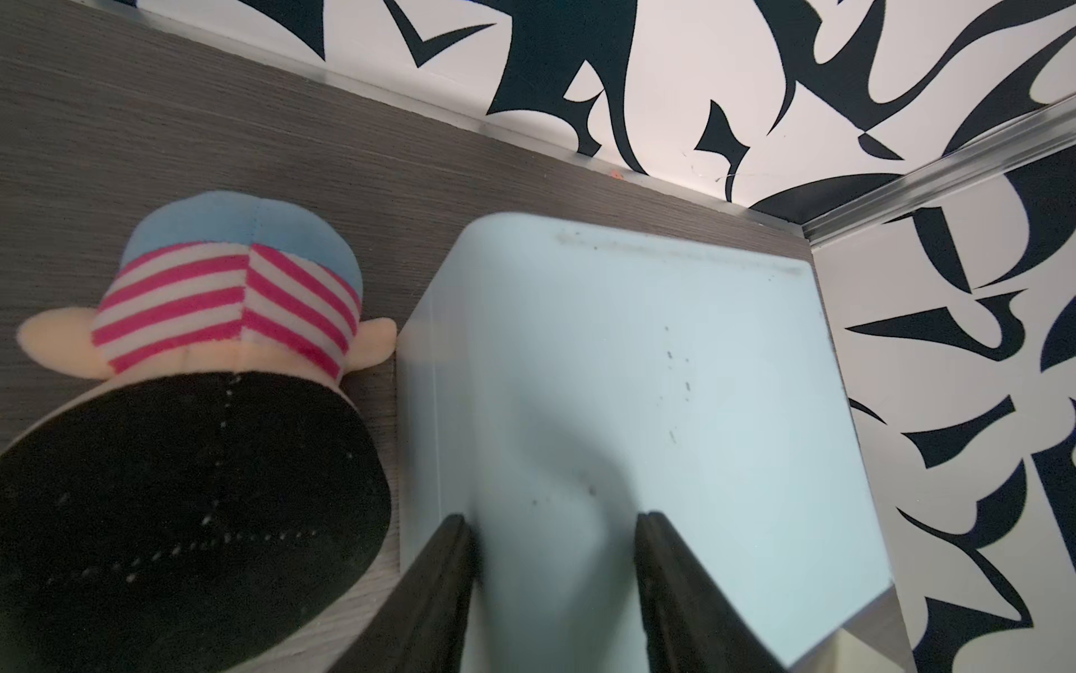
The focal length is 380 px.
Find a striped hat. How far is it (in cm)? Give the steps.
Pixel: (237, 267)
Endpoints: (226, 339), (229, 191)
Size in pixels = √((229 - 226)² + (339 - 191)²) = 148 px
Real size ≈ 6.2 cm
Distance from the camera = focal length · real size / size in pixels = 380 · 6.2 / 148 = 15.9 cm
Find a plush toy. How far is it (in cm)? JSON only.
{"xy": [196, 492], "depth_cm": 10.7}
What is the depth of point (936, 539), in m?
0.47
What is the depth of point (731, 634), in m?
0.06
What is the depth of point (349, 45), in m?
0.27
